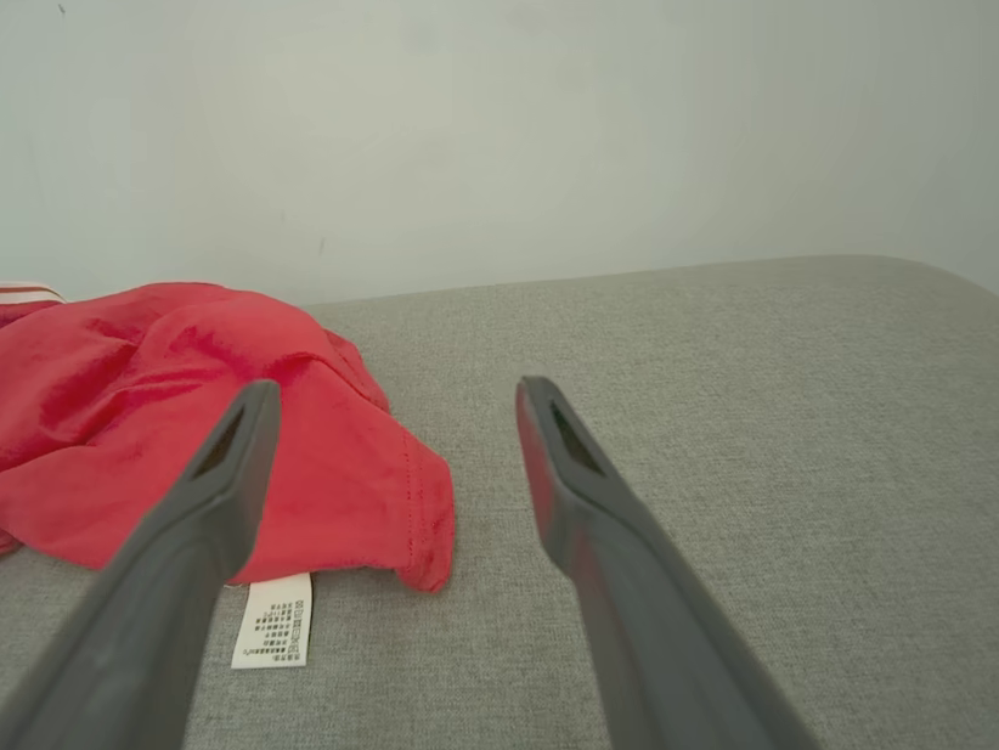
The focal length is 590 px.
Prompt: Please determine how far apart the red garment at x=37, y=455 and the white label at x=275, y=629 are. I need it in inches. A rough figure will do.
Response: 6 inches

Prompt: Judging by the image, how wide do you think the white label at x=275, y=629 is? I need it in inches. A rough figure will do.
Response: 1 inch

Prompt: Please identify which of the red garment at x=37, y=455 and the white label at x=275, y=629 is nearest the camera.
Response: The white label

